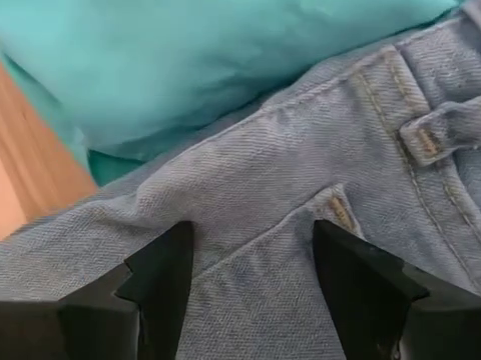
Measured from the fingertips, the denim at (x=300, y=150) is 3 cm away.
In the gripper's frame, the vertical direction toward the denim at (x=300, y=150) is up.
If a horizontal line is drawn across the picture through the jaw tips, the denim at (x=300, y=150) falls above it.
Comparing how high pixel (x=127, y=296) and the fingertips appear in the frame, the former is lower.
